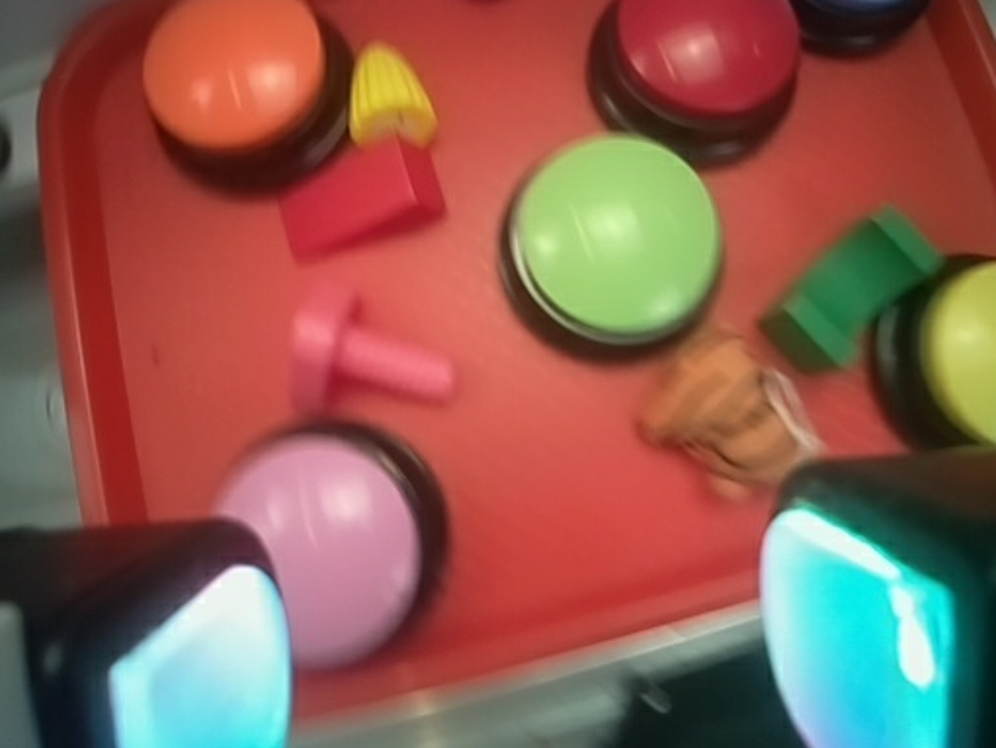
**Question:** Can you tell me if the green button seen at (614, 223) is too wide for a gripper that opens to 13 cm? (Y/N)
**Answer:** N

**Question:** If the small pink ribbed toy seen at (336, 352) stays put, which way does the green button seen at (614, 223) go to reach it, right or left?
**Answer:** left

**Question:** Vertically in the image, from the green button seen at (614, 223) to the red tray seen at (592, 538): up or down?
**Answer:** down

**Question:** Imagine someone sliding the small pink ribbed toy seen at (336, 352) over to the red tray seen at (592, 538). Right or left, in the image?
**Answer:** right

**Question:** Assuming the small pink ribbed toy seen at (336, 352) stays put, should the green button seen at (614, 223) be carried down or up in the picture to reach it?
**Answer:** down

